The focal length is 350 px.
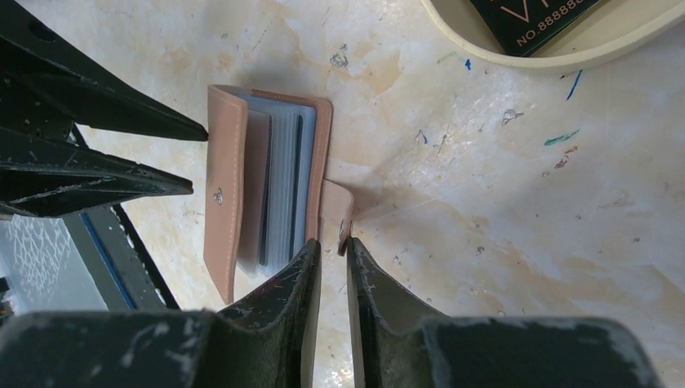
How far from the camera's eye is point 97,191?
0.187m

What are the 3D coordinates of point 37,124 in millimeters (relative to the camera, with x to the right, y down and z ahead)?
(-158, -36, 181)

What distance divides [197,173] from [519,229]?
8.44 inches

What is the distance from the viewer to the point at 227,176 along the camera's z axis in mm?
171

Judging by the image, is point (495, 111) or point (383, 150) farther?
point (383, 150)

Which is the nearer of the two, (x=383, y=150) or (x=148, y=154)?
(x=383, y=150)

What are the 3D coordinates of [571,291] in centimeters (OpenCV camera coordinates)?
(8.8, 3.7, 13.3)

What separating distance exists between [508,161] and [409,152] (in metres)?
0.042

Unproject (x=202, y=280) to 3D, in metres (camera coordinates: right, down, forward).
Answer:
(-0.113, 0.070, 0.284)

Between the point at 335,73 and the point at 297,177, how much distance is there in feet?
0.182

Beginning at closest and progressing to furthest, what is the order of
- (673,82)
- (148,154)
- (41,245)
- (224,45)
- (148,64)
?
1. (673,82)
2. (224,45)
3. (148,64)
4. (148,154)
5. (41,245)

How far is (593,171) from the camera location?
0.122m

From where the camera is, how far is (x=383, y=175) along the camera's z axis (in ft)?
0.560

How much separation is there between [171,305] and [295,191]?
0.219m

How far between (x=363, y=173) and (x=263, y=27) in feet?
0.329

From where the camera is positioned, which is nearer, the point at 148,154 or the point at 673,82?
the point at 673,82

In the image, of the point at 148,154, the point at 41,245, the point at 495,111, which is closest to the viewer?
the point at 495,111

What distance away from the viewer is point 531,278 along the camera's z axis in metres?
0.141

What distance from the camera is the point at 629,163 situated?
0.116 metres

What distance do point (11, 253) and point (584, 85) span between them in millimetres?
838

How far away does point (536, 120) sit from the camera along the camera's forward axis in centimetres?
12.9

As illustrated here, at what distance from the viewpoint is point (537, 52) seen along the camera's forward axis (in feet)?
0.384

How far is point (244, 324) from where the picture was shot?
66mm
